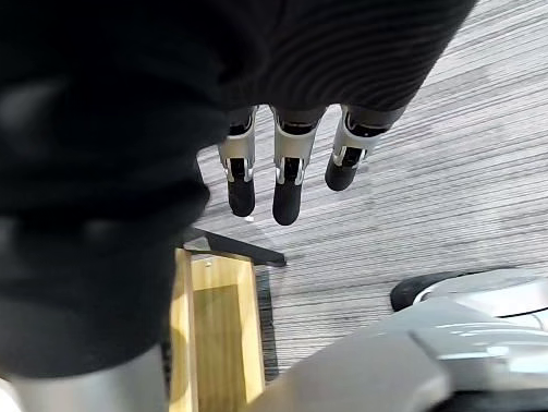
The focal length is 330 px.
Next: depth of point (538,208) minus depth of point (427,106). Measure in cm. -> Around -9.6 centimetres.
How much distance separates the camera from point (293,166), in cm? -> Around 14.6 centimetres.
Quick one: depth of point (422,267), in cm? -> Around 50.0 centimetres.
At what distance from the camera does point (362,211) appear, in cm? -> Around 55.7 centimetres.
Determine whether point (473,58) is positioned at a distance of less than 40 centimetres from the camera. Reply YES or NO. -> NO.
